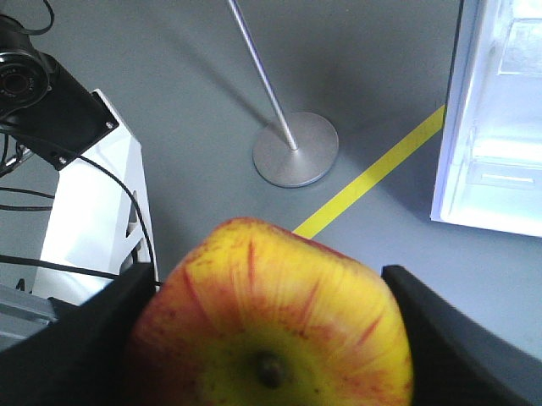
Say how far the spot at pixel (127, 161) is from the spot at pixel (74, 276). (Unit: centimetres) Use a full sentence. The estimated distance from the spot at pixel (74, 276) to the spot at pixel (127, 161) is 16.8 cm.
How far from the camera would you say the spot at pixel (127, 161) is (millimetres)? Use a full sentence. The camera sees the spot at pixel (127, 161) at a depth of 544 mm.
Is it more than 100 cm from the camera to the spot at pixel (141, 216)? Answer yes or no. No
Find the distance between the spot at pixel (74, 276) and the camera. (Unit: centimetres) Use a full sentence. The estimated depth of the spot at pixel (74, 276) from the camera is 43.7 cm.
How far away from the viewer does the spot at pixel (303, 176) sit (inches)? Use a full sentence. Relative to the camera, the spot at pixel (303, 176) sits at a depth of 48.3 in.
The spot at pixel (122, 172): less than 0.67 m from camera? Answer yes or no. Yes
